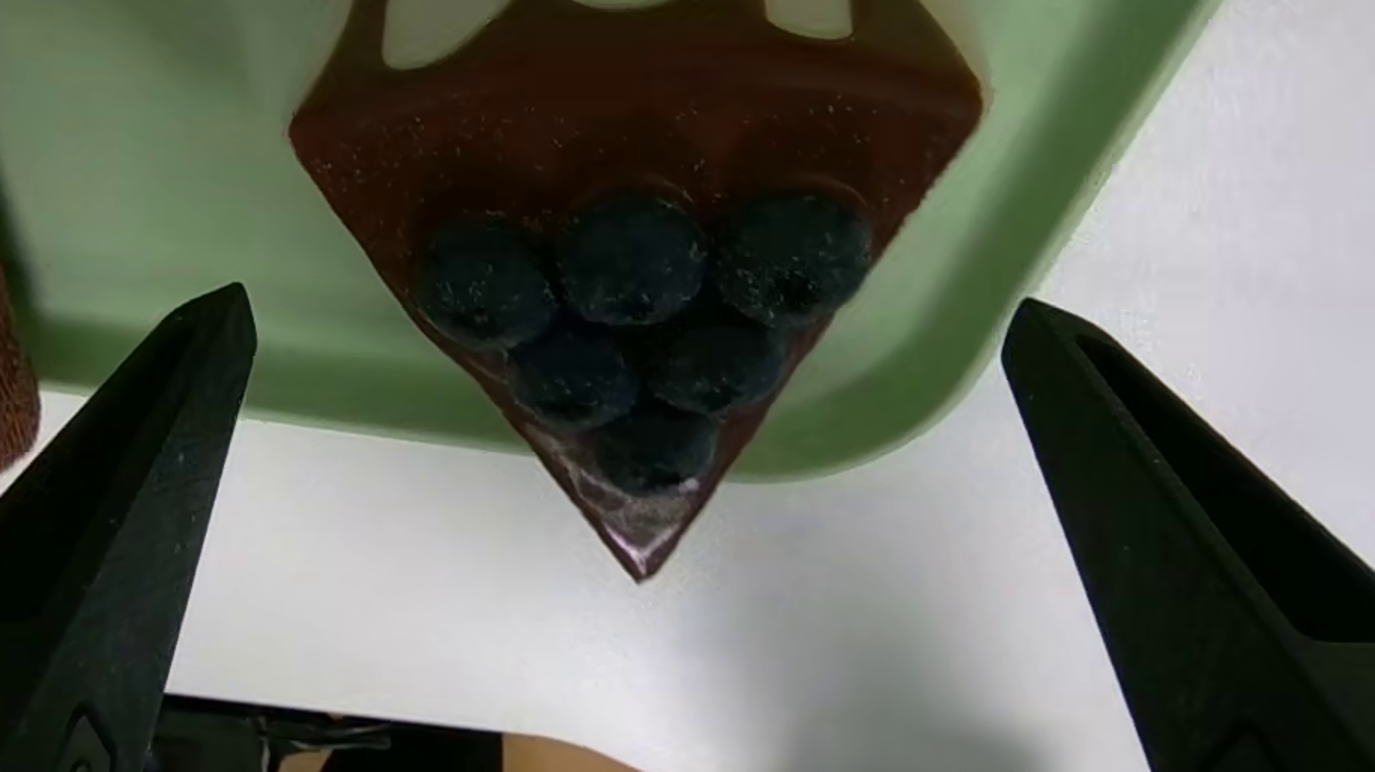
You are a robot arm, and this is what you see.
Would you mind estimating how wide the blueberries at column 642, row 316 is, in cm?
1.5 centimetres
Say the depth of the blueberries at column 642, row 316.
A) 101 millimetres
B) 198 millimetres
A) 101 millimetres
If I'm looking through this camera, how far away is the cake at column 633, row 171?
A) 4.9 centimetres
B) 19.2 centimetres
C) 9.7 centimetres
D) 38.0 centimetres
C) 9.7 centimetres
